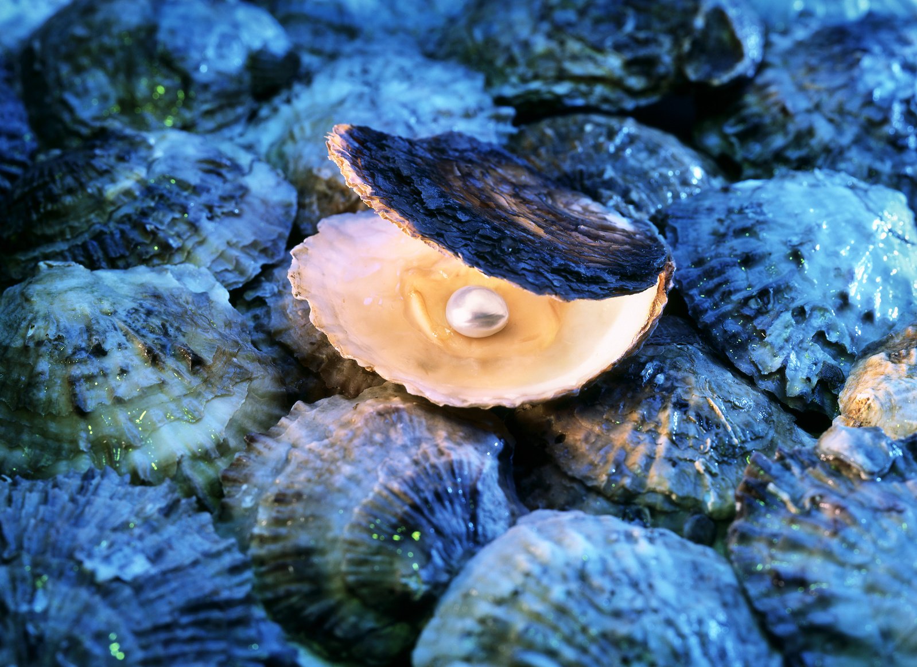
Looking at the pearl at 477,311, how wide is it?
around 1.3 cm
